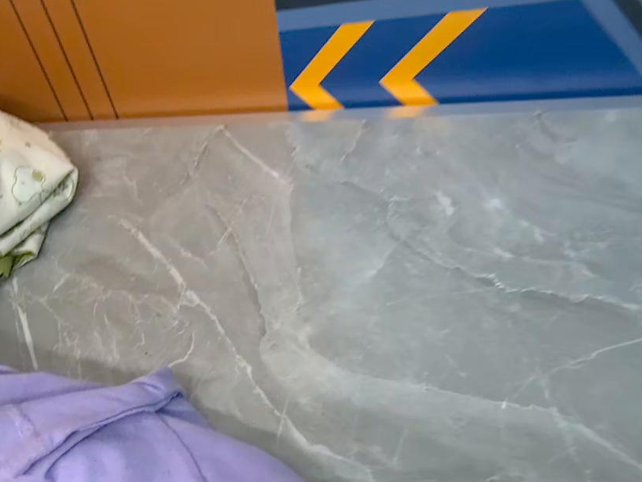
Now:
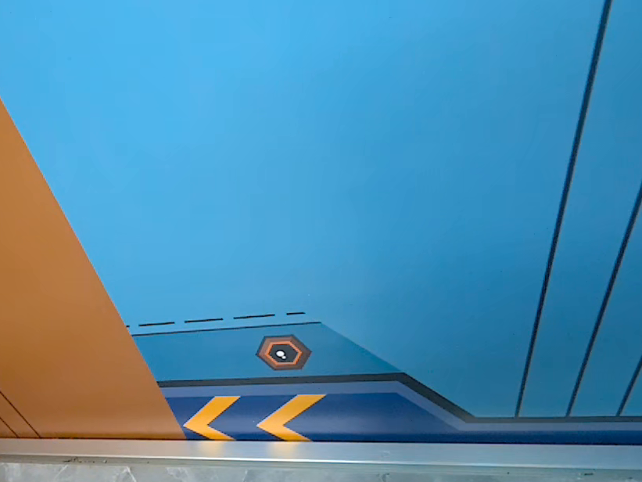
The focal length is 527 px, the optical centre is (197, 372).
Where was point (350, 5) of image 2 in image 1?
out of view
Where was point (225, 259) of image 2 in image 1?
out of view
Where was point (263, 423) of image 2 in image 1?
[388, 77]
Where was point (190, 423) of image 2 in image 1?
[298, 83]
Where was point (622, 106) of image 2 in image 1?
out of view
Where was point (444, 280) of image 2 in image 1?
out of view
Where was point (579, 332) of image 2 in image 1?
out of view
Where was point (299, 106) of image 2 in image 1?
out of view
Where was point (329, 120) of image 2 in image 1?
out of view
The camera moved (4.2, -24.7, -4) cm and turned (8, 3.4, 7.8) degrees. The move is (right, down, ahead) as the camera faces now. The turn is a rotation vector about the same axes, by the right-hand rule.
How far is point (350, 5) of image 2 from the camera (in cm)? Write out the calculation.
Same point in image 1: out of view, so can't triangulate
Estimated depth ≈ 26.0 cm
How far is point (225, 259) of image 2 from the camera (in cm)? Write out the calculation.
Same point in image 1: out of view, so can't triangulate
Estimated depth ≈ 39.5 cm
